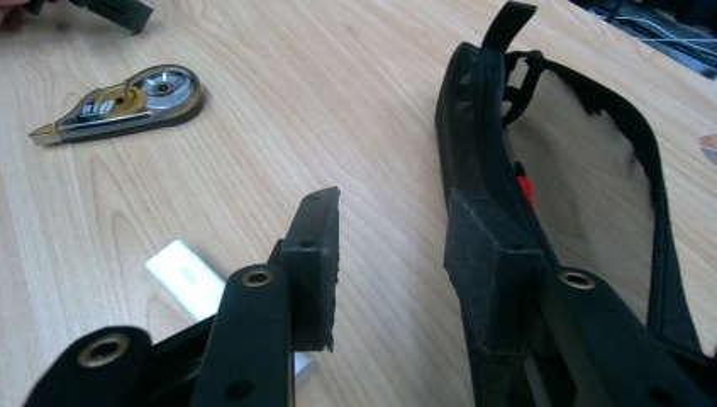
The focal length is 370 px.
Operator: Looking at this photo, is the white eraser near [190, 277] or the open black pencil case near [543, 161] farther from where the picture was taken?
Robot: open black pencil case
Operator: Tell me the distance from the camera to the spot at [205, 33]. Use mm. Digits only.
Robot: 310
Operator: Depth estimate for the spot at [351, 61], please. Use mm. Digits only.
Robot: 303
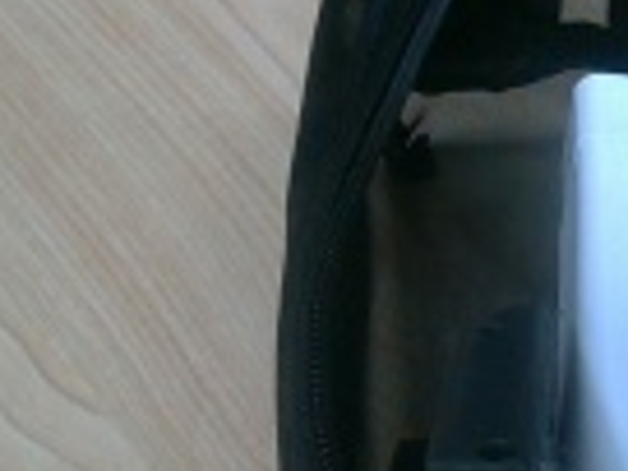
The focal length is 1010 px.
Operator: Looking at this photo, is the spot at [210, 99] or the spot at [519, 196] farther from where the picture was taken?
Robot: spot at [210, 99]
Operator: Tell me the distance from the camera to the spot at [256, 210]. Use mm. Digits only.
Robot: 230
Operator: Depth estimate for the spot at [621, 251], please. Use mm. Digits only.
Robot: 115
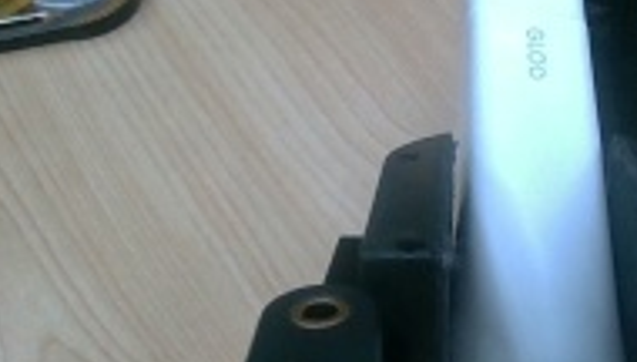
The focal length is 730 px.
Operator: Looking at this photo, is the spot at [263, 286] or the spot at [226, 31] farther from where the picture was taken?
Robot: spot at [226, 31]
Operator: Tell me the distance from the camera to the glue stick near [521, 75]. Use mm. Digits only.
Robot: 122
Operator: Depth estimate for the spot at [370, 165], please. Use mm. Digits only.
Robot: 252
